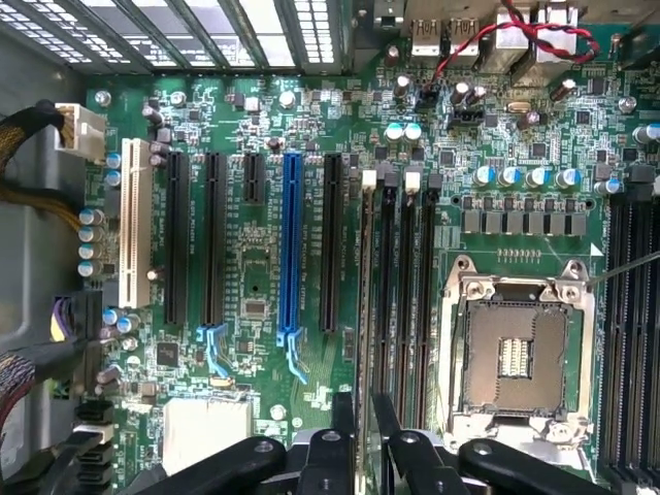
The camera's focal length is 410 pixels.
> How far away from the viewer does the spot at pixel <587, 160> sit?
0.204 m
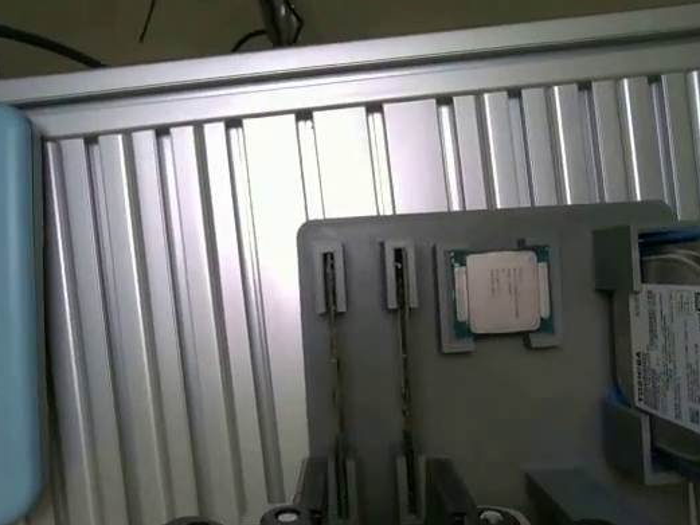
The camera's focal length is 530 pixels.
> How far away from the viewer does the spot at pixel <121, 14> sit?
1.192 m
